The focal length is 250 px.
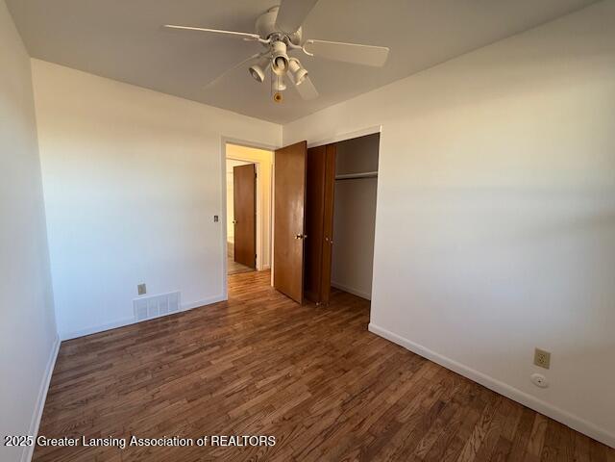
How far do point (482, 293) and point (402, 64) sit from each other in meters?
1.88

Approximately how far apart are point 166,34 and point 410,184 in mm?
2153

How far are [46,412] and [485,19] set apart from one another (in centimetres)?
362

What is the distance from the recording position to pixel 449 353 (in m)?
2.06

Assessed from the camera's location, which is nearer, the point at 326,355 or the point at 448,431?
the point at 448,431

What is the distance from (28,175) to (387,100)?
2886 mm

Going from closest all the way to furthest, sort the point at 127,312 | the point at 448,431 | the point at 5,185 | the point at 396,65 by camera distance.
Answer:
the point at 5,185 < the point at 448,431 < the point at 396,65 < the point at 127,312

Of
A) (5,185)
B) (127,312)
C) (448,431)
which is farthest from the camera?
(127,312)

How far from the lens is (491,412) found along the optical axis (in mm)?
1645

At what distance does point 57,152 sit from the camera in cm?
217

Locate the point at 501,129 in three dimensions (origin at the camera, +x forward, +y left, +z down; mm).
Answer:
(1712, -1332, -697)

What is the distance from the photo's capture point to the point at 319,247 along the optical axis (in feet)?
10.7

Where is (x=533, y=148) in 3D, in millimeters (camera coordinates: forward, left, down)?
(1593, -1448, -526)

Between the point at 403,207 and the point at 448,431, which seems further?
the point at 403,207

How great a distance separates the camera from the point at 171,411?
5.25ft

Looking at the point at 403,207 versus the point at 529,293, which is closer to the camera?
the point at 529,293

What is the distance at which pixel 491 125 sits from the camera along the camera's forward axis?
1.75 metres

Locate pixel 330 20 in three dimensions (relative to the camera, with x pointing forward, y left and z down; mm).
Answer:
(1514, -137, -1277)

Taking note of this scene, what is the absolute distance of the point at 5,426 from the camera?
1051mm

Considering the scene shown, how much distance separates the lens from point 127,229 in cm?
256

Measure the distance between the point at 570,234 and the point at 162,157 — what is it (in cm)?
347

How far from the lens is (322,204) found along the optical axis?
3.14m

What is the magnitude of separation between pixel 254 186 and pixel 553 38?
13.4 feet
